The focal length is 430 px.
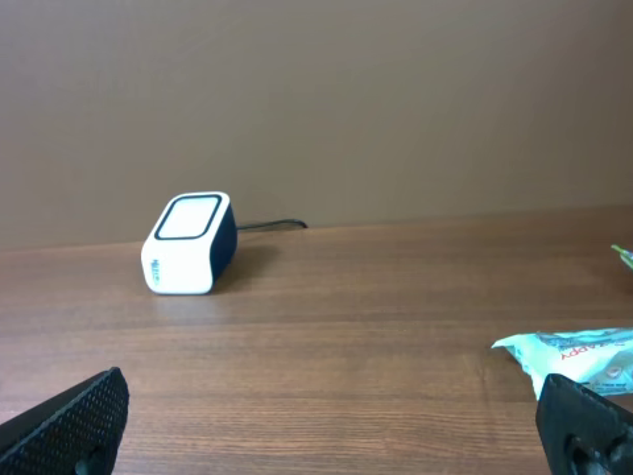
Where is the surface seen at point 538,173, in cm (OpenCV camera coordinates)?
(30.4, -8.7, 57.1)

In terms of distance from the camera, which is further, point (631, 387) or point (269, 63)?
point (269, 63)

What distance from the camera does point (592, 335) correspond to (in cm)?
33.6

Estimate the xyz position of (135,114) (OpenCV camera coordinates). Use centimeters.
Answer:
(-25.2, -17.2, 60.2)

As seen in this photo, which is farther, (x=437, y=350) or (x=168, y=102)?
(x=168, y=102)

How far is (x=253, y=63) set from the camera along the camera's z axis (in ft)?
1.808

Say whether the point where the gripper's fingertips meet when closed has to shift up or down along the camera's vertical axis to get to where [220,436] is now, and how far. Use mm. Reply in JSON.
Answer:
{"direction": "down", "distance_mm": 114}

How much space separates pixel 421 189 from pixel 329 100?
6.98 inches

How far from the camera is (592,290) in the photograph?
41.2 centimetres

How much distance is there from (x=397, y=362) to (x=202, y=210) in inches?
12.32

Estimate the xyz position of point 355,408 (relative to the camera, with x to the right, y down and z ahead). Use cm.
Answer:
(3.0, 13.1, 32.7)

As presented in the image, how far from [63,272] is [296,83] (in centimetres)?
42.6

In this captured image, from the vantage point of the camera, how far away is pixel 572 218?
0.556 meters

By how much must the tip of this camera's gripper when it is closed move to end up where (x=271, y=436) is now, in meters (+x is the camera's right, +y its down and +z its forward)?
(-0.037, 0.111, 0.220)

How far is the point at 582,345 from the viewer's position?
31.2cm

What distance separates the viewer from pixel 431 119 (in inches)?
21.88

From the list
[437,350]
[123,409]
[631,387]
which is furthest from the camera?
[437,350]

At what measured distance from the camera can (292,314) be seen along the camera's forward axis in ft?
1.481

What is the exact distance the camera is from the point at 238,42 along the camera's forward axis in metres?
0.541

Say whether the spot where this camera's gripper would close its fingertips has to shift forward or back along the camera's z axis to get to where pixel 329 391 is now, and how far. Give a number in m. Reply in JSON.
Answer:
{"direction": "forward", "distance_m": 0.252}

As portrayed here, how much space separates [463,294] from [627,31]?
1.220ft

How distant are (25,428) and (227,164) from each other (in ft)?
1.889

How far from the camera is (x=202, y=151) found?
2.022ft

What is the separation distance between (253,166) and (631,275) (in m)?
0.479

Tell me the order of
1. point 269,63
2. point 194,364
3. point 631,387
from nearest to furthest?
point 631,387
point 194,364
point 269,63

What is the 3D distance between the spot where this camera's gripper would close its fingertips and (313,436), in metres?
0.241
